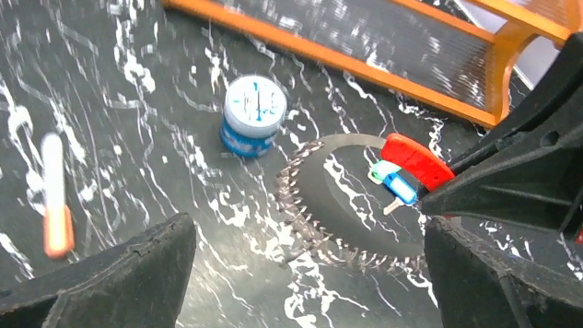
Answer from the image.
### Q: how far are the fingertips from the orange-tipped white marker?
31.4cm

